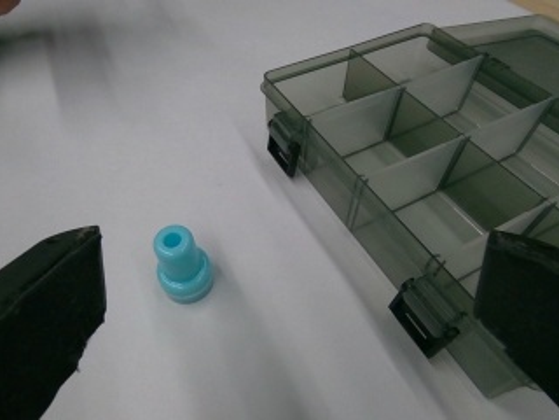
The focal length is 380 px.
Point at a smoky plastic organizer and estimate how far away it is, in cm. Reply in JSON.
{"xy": [446, 126], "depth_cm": 19.7}
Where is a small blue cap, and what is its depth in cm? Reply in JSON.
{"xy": [182, 268], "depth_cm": 16.8}
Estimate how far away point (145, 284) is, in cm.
19.4
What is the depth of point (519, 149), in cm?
23.2
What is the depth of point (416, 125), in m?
0.215
